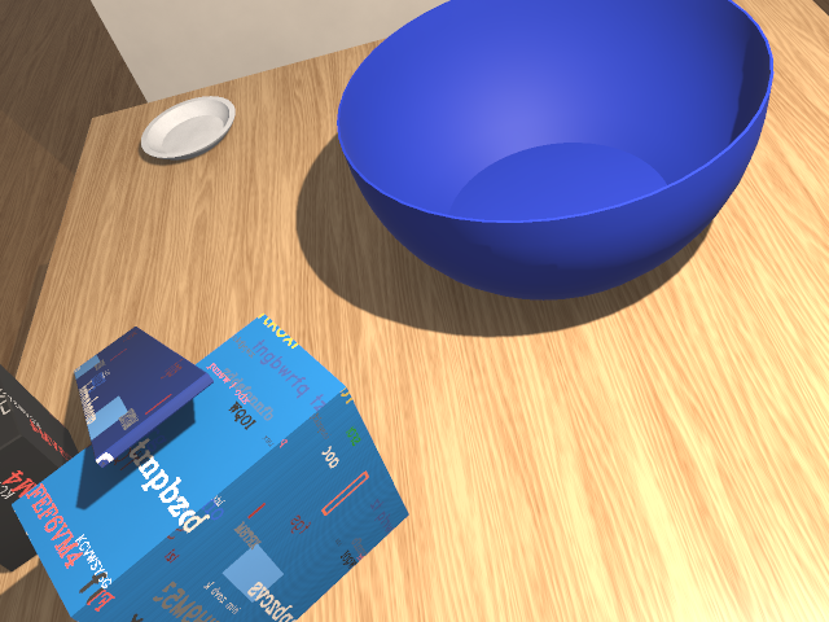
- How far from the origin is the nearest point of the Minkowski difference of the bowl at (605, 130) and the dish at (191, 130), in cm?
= 18
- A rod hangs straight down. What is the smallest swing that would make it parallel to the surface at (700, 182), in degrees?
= 2
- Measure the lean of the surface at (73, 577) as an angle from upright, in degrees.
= 90
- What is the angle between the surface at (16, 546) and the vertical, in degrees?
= 0
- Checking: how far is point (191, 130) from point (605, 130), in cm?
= 33
